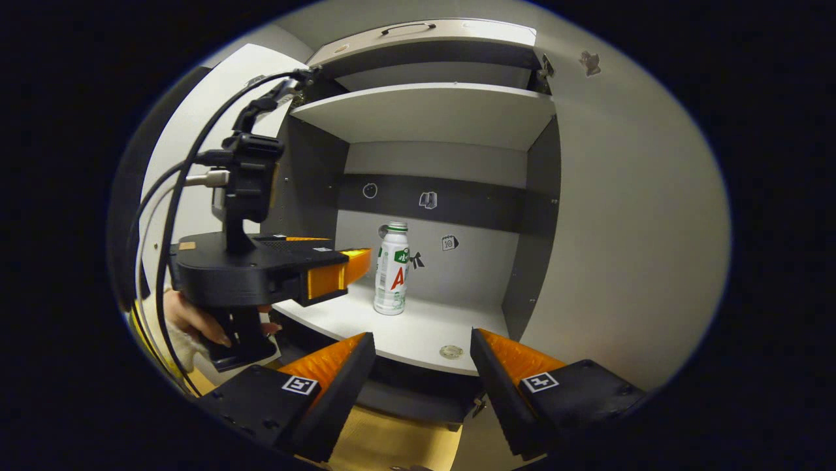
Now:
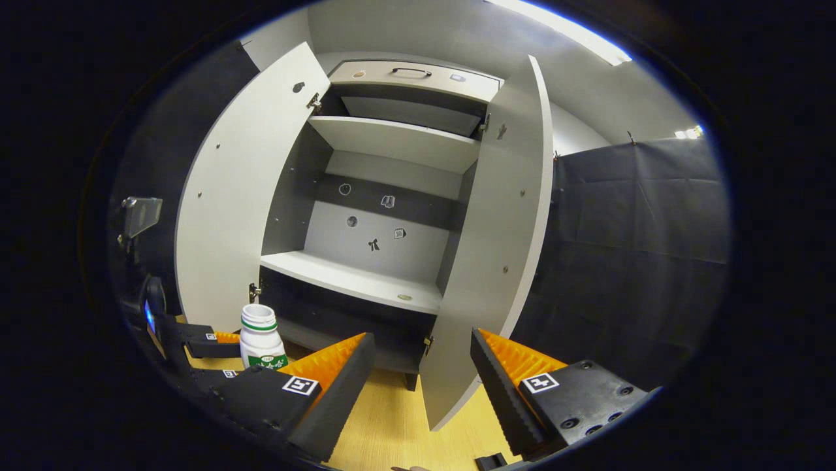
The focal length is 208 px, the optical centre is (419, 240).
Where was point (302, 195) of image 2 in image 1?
[316, 205]
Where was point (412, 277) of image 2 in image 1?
[469, 302]
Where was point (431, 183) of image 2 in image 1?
[485, 168]
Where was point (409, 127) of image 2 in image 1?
[425, 86]
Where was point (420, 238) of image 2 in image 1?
[479, 247]
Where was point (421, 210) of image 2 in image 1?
[477, 208]
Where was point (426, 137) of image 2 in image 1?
[458, 96]
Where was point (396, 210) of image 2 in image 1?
[440, 211]
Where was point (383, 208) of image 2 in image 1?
[423, 210]
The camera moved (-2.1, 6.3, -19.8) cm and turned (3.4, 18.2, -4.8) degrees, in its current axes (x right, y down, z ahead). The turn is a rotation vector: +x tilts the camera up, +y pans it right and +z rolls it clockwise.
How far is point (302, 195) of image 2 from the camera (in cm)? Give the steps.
Match in image 1: (316, 205)
Lens distortion: too large to triangulate
Depth ≈ 55.8 cm
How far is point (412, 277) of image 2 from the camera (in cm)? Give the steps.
Match in image 1: (469, 302)
Lens distortion: too large to triangulate
Depth ≈ 68.3 cm
